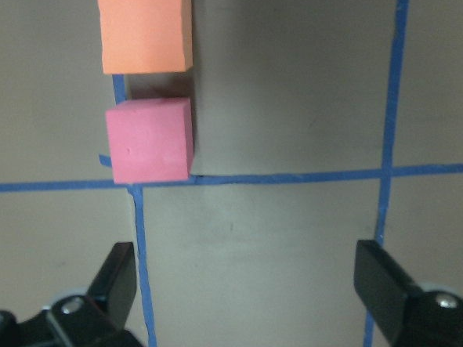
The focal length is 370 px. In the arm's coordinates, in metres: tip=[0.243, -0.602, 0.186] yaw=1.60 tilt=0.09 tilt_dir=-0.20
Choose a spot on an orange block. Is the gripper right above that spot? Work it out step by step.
Orange block: at (145, 12)
Where the gripper would land: (239, 142)
Error right in the image ≈ -0.064 m
Error up in the image ≈ 0.107 m
Image right, in the arm's axes = (cos(yaw), sin(yaw)) = (cos(1.60), sin(1.60)) = (-0.029, 1.000)
Image up, in the arm's axes = (-sin(yaw), cos(yaw)) = (-1.000, -0.029)
Move = error right · image right + error up · image up = -0.064 · (-0.029, 1.000) + 0.107 · (-1.000, -0.029) = (-0.105, -0.067) m
Target = tip + move = (0.243, -0.602) + (-0.105, -0.067) = (0.138, -0.669) m
Length of the move = √((-0.105)² + (-0.067)²) = 0.125 m
Lined up (within 0.02 m)? 0.125 ≥ 0.02, so no
